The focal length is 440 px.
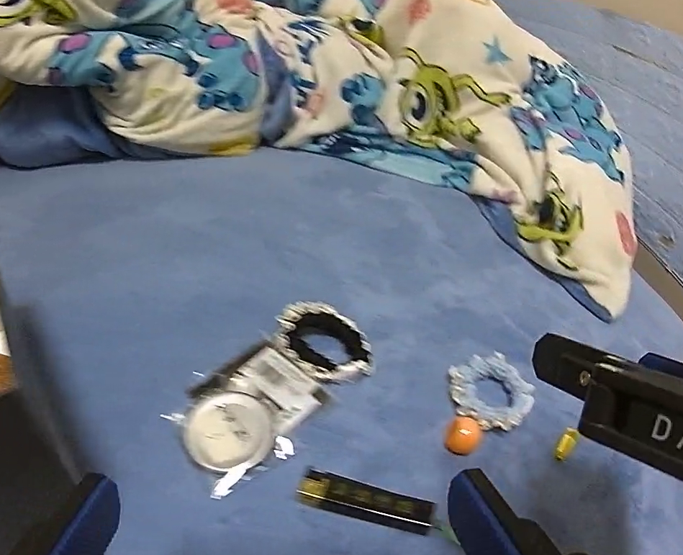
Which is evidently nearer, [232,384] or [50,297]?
[232,384]

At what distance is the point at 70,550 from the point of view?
6.5cm

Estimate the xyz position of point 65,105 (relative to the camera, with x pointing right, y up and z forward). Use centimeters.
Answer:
(-38.8, 27.4, 52.7)

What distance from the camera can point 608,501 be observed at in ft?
0.803

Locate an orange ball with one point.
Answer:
(463,435)

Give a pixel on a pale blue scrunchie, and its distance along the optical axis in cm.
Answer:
[491,391], 31.1 cm

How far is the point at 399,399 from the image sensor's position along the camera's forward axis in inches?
11.78

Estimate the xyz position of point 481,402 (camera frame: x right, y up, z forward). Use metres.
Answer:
(0.100, -0.083, 0.290)

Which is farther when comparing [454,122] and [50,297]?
[454,122]

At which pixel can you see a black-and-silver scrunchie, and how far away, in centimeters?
[325, 342], 33.0 centimeters

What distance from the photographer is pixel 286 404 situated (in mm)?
272

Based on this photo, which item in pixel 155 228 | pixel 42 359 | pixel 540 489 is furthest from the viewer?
pixel 155 228

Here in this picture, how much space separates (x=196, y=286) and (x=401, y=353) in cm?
18.1

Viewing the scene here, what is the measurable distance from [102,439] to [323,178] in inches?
17.39

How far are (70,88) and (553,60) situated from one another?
79.4 cm

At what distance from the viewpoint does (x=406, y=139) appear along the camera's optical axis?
67.4 centimetres

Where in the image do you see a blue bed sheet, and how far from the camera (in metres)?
(168,272), 0.378 metres

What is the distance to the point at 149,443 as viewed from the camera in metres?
0.238

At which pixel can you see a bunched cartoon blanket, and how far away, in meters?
[224,36], 0.574 meters

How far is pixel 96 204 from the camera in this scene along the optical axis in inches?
18.57

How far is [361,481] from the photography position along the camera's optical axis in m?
0.242

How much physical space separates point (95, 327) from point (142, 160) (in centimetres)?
37.1
